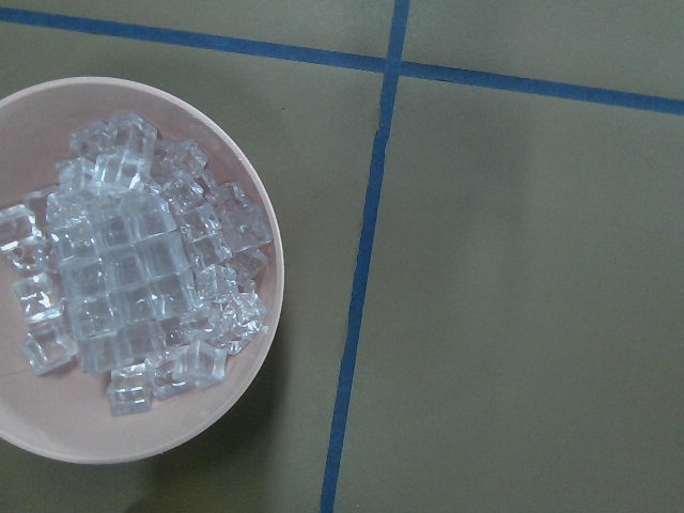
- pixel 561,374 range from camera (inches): 14
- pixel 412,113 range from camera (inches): 14
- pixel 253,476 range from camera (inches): 14
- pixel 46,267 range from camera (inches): 12
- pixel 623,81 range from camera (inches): 13
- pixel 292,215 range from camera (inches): 14
